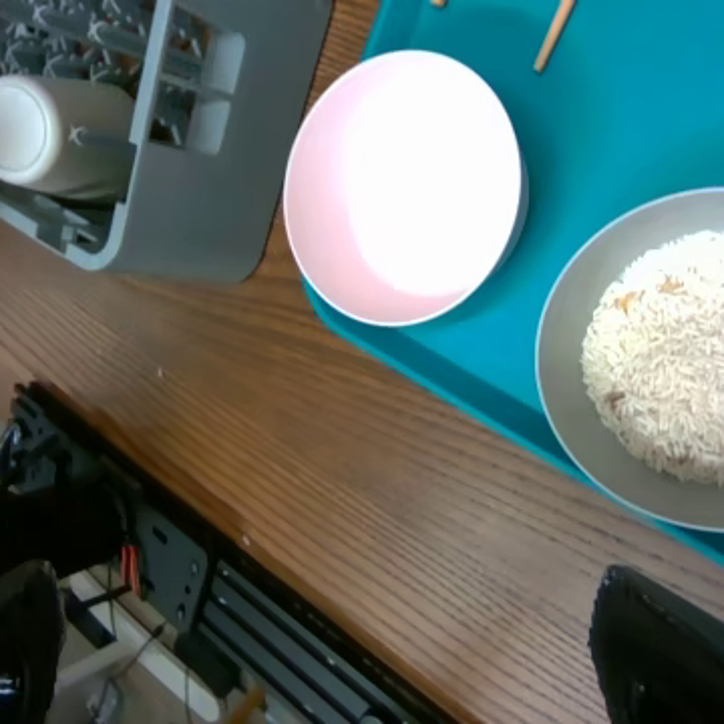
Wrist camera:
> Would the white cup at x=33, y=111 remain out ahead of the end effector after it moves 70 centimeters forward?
no
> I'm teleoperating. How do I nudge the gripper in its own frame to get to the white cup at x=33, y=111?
Move 15.5 centimeters left, 4.8 centimeters up and 29.1 centimeters forward.
